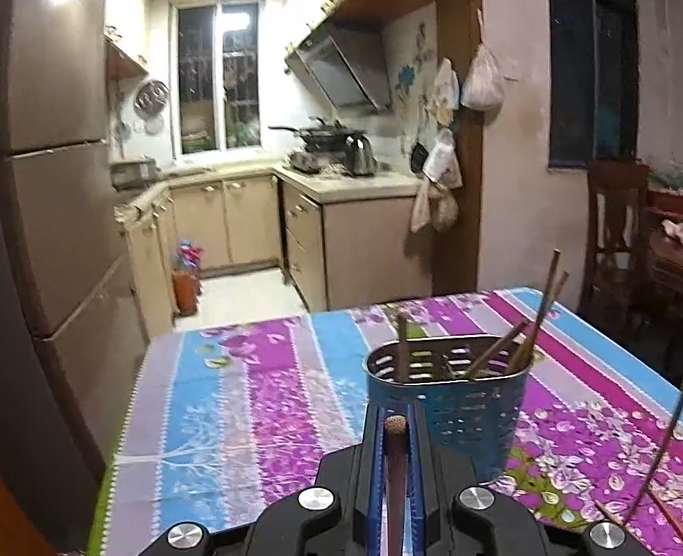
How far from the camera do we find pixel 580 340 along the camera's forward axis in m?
0.64

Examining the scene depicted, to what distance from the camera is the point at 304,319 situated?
0.78 meters

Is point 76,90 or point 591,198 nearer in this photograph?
point 76,90

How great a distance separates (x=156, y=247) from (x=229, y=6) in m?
2.29

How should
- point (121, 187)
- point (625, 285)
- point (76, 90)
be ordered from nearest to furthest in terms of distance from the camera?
point (76, 90) → point (625, 285) → point (121, 187)

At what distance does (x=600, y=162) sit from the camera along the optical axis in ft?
5.73

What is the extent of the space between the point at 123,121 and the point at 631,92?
3.55 metres

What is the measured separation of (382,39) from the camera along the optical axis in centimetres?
219.6

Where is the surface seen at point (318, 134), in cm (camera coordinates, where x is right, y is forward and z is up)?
(-14.3, 231.3, 80.3)

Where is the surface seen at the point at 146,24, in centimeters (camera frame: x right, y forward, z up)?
(-158.7, 269.1, 198.8)

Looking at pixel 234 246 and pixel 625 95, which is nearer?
pixel 625 95

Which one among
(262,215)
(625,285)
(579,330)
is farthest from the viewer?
(262,215)

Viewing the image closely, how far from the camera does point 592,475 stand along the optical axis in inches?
14.69

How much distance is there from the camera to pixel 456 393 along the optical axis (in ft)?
1.12

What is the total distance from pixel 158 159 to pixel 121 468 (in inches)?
126.79

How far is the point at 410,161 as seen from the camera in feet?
6.85

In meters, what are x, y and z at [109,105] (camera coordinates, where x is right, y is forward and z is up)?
(-1.851, 2.809, 1.355)

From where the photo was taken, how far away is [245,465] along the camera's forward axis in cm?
44.2

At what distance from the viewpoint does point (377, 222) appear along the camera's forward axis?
6.054ft

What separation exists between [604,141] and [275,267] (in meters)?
2.45

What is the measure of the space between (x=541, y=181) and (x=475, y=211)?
14.76 inches

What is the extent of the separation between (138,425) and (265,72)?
134.17 inches

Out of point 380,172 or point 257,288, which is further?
point 257,288
